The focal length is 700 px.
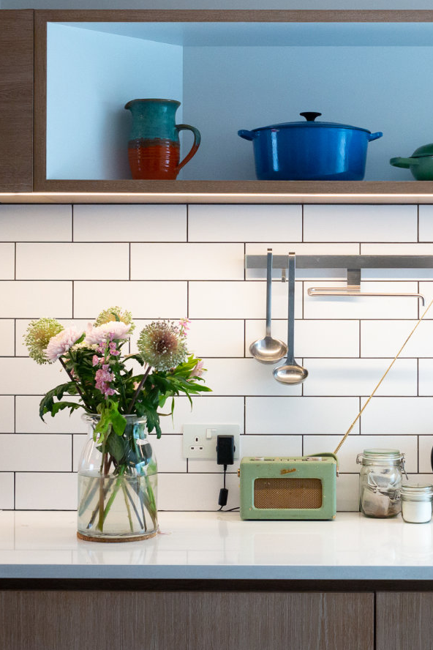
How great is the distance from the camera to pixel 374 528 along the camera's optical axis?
158cm

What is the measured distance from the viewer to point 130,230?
5.85 ft

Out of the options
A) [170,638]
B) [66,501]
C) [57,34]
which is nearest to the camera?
[170,638]

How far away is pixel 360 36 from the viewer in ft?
5.28

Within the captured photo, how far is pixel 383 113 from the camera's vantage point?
5.83 ft

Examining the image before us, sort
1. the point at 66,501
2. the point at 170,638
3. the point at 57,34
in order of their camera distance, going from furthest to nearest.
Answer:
1. the point at 66,501
2. the point at 57,34
3. the point at 170,638

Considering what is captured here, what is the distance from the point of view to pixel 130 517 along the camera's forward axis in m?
1.46

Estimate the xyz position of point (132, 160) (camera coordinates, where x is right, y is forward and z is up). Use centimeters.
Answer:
(-19, 157, 37)

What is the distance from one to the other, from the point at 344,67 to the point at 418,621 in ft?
4.25

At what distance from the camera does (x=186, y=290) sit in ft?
5.86

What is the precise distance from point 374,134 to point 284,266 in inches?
15.1

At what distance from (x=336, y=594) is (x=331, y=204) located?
944 mm

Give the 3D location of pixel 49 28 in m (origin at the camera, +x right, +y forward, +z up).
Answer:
(-0.36, 1.49, 0.63)

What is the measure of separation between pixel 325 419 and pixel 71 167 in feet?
2.85

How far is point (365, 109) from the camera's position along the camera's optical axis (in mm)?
1775

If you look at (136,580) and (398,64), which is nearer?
(136,580)

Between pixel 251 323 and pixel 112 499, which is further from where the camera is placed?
pixel 251 323

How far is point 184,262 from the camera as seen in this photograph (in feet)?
5.85

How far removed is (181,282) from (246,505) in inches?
22.6

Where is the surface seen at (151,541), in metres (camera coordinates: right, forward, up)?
(-0.14, 1.46, -0.45)

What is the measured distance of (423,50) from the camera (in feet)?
5.82

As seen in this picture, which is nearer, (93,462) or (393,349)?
(93,462)

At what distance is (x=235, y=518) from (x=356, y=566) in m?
0.47
